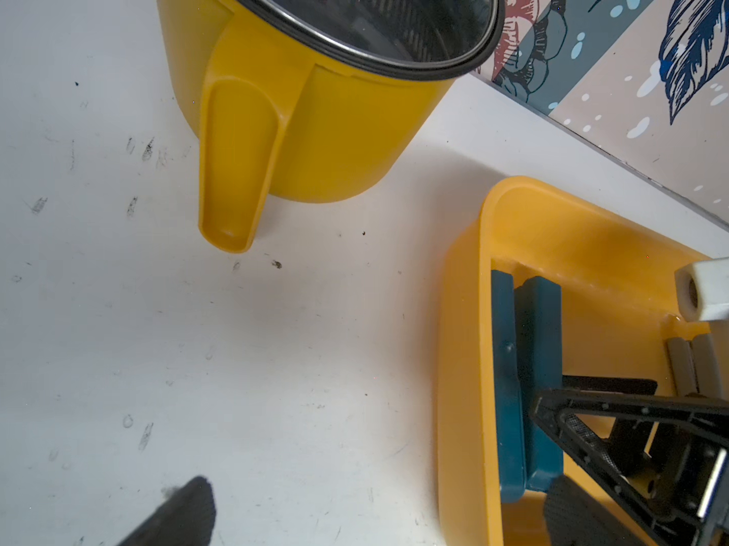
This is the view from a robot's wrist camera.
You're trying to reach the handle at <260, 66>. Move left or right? Left
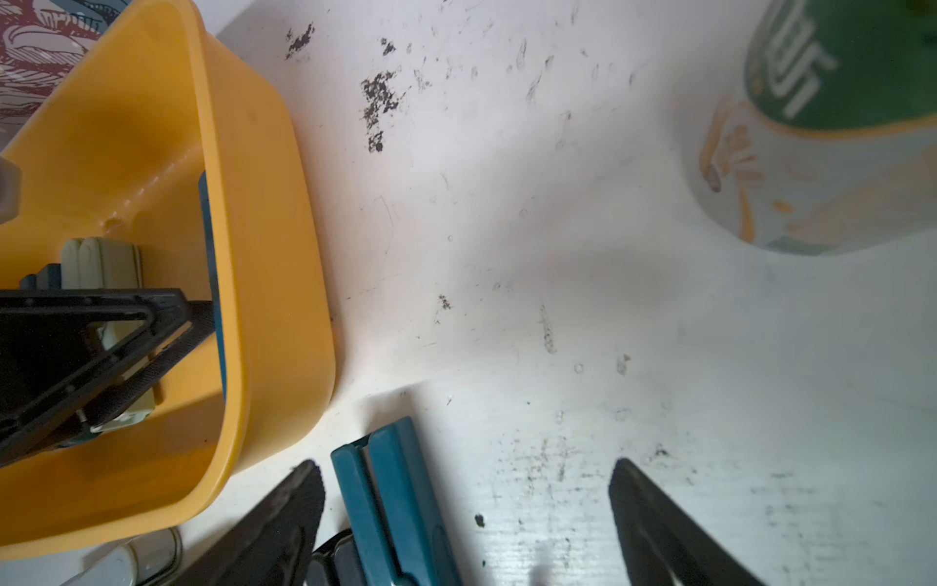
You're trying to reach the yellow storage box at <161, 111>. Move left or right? Left
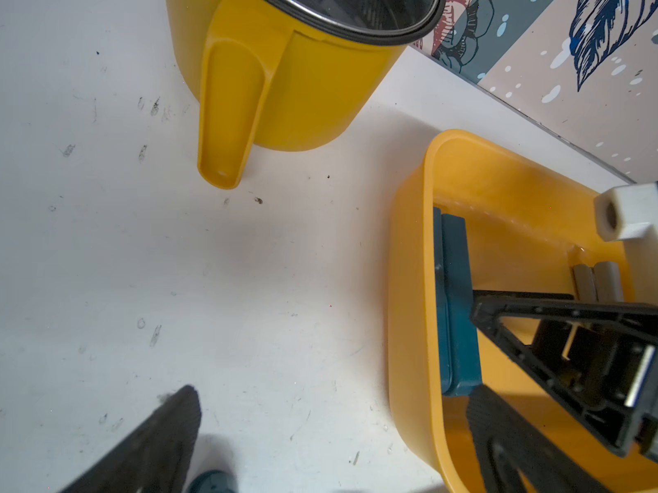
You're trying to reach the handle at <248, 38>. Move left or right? Left
